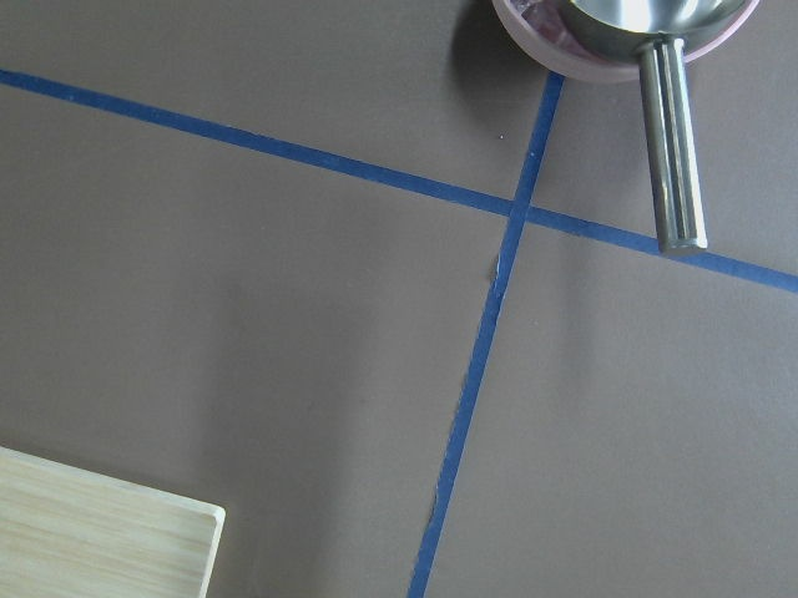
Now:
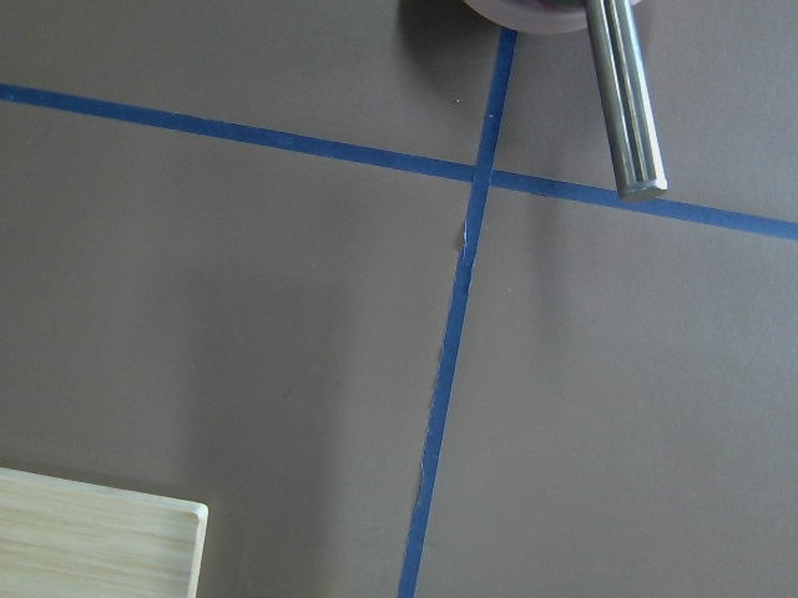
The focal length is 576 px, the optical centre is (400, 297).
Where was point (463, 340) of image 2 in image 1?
[487, 369]
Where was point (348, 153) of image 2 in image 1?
[391, 179]
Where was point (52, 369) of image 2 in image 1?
[87, 363]
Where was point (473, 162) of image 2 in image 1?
[511, 197]
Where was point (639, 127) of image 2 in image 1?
[684, 186]
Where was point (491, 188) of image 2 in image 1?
[527, 224]
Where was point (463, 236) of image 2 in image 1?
[495, 267]
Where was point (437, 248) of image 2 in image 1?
[469, 277]
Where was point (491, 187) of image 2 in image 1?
[527, 223]
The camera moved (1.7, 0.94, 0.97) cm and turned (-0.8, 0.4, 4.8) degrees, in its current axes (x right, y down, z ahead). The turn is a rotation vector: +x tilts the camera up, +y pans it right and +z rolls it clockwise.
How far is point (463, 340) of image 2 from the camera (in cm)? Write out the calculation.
Match in image 1: (487, 369)
Lens distortion: small
Corrected for the turn = (487, 369) rotated by (0.8, -0.4, -4.8) degrees = (488, 353)
Parallax in x = 488 − 463 = 25 px
Pixels from centre = 488 − 400 = 88 px
Depth = (focal length × move right − pixels from centre × move ahead) ÷ parallax = (576 × 1.7 − 88 × 0.97) ÷ 25 = (979.2 − 85.36) ÷ 25 = 893.84 ÷ 25 = 35.8 cm
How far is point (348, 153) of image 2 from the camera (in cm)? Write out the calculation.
Match in image 1: (391, 179)
Lens distortion: small
Corrected for the turn = (391, 179) rotated by (0.8, -0.4, -4.8) degrees = (377, 172)
Parallax in x = 377 − 348 = 29 px
Pixels from centre = 377 − 400 = -23 px
Depth = (focal length × move right − pixels from centre × move ahead) ÷ parallax = (576 × 1.7 − (-23) × 0.97) ÷ 29 = (979.2 − (-22.31)) ÷ 29 = 1001.51 ÷ 29 = 34.5 cm
